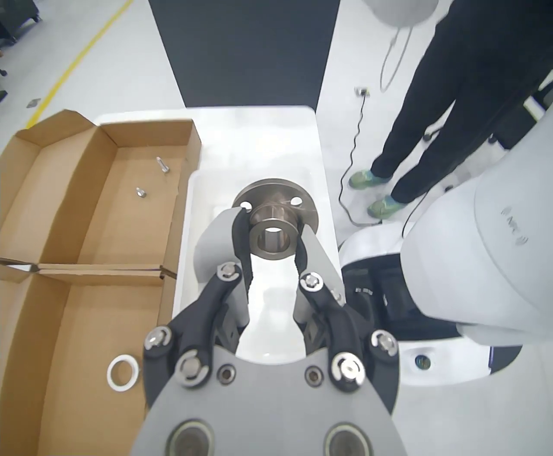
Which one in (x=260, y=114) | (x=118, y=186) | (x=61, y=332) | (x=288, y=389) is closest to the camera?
(x=288, y=389)

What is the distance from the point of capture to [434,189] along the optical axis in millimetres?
1321

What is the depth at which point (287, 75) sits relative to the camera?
99.6 centimetres

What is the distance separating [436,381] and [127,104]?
2487mm

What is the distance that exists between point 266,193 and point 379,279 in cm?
87.7

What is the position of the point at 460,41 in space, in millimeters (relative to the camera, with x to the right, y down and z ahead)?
(587, -583, 551)

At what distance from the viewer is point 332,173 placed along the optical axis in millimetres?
1380

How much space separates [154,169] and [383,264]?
0.842m

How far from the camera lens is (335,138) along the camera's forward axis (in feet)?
4.950

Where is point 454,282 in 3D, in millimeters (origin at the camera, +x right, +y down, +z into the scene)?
(232, 64, 248)

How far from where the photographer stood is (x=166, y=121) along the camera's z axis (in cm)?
42.6

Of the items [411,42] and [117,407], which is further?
[411,42]

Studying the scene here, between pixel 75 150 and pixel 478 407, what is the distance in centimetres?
175.2

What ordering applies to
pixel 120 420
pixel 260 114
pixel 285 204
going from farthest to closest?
pixel 260 114, pixel 120 420, pixel 285 204

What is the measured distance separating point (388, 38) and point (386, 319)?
3009 millimetres

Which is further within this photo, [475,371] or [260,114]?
[475,371]

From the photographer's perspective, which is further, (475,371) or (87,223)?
(475,371)

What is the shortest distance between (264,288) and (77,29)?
414.3cm

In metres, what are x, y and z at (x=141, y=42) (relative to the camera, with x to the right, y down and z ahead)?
(-1.374, -2.024, 2.047)

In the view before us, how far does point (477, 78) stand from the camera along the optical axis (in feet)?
1.893

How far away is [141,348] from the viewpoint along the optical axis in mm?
313

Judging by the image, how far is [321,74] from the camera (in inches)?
38.98

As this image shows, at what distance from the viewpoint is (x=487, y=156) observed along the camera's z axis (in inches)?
55.98
